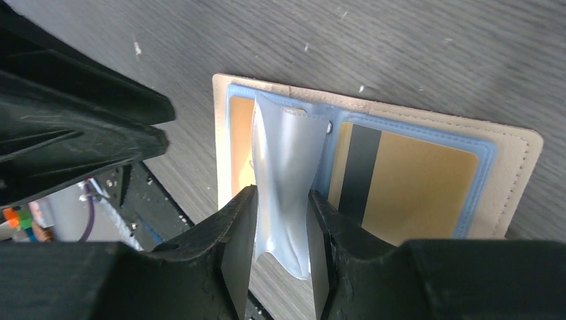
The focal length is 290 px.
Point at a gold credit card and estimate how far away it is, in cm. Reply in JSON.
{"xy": [404, 177], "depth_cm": 12.0}
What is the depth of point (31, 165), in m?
0.13
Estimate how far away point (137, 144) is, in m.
0.14
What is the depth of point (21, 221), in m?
0.69
